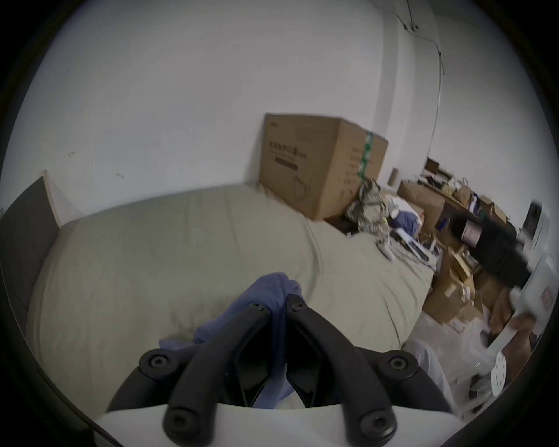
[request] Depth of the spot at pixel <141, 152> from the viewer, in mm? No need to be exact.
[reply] 637 mm
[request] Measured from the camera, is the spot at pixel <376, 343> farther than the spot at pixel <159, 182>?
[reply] No
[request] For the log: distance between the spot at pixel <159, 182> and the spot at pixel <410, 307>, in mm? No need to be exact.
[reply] 1340 mm
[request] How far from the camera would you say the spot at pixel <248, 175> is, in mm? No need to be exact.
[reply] 1143 mm
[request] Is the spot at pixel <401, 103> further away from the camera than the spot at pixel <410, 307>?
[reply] Yes
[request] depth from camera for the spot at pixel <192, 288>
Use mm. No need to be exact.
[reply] 390 mm
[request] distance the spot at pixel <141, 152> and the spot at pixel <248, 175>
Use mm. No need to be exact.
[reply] 733 mm
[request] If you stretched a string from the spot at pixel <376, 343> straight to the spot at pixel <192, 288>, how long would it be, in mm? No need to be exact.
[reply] 519 mm
